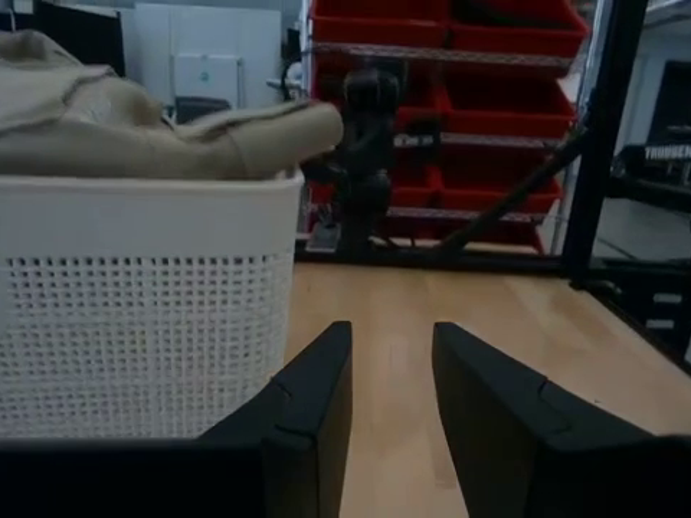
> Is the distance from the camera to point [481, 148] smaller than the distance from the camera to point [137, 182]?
no
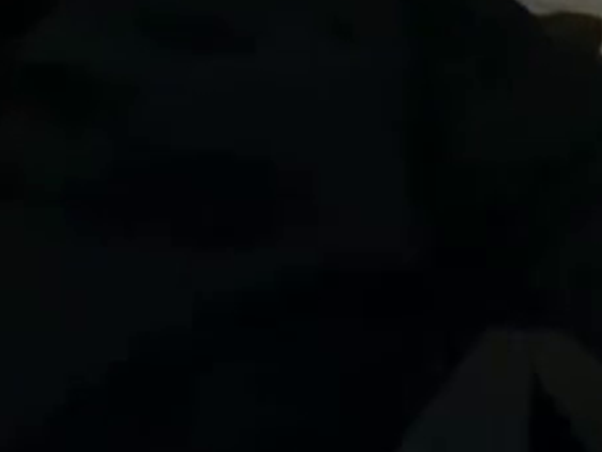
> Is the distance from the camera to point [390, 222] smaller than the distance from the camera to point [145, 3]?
yes
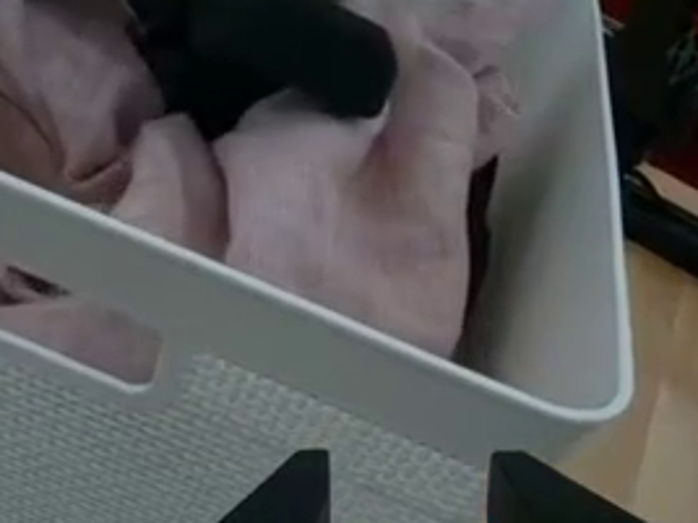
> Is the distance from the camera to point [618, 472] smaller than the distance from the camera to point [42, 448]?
no
